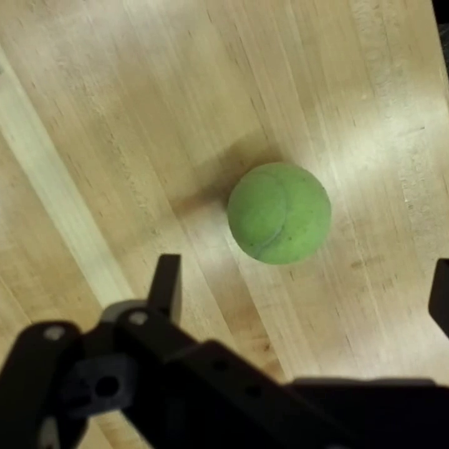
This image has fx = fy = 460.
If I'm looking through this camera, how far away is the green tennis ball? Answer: 261 mm.
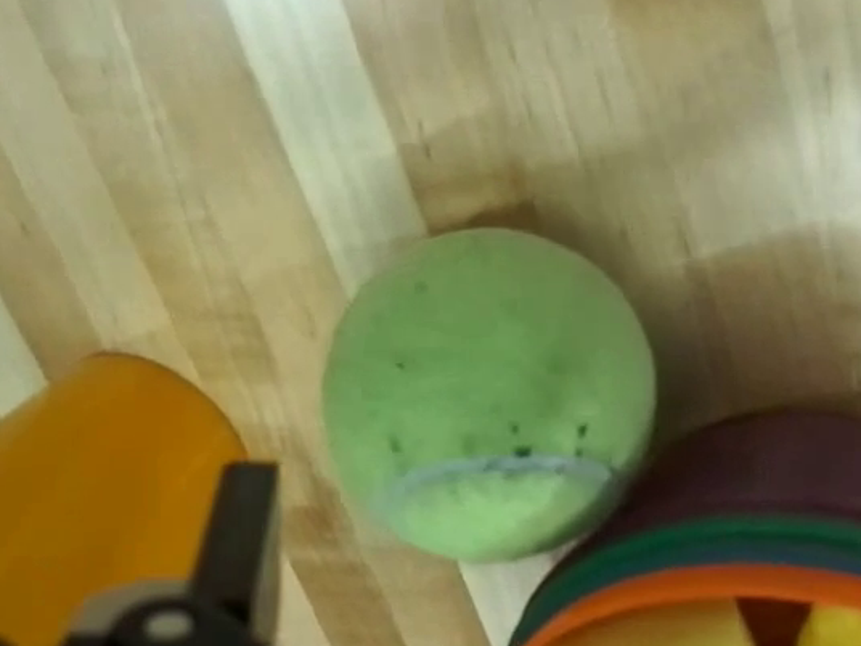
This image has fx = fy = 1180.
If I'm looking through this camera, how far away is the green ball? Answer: 206 mm.
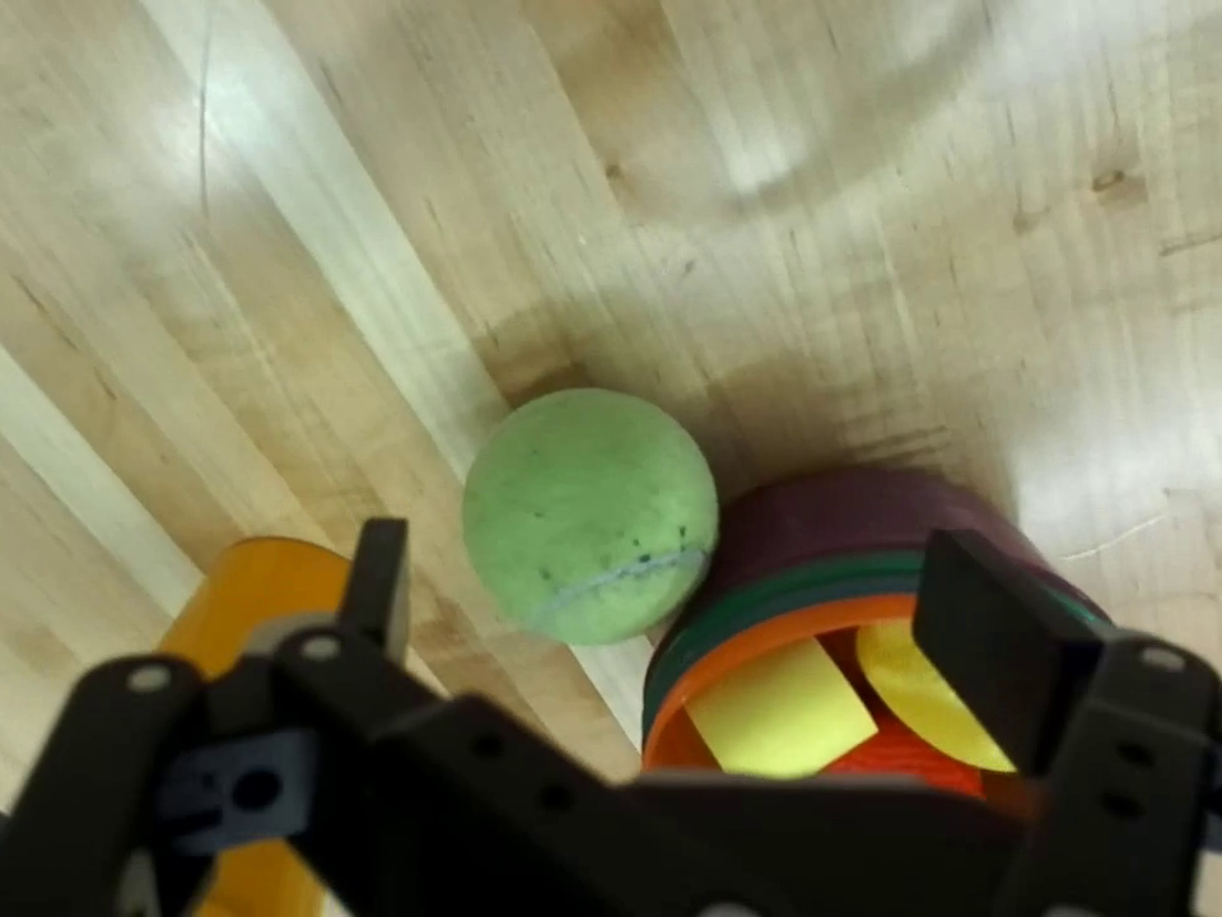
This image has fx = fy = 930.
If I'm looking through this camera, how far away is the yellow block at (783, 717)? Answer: 229 mm.
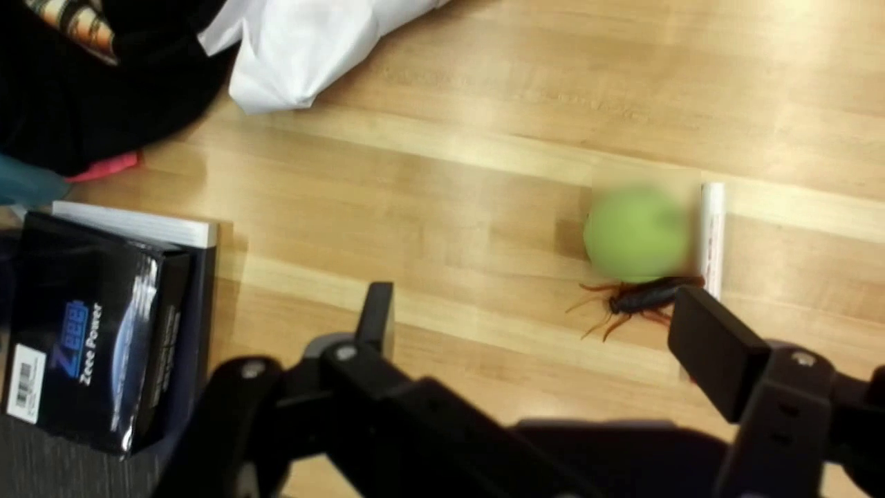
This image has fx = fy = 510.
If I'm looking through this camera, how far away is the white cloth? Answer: 364 mm.
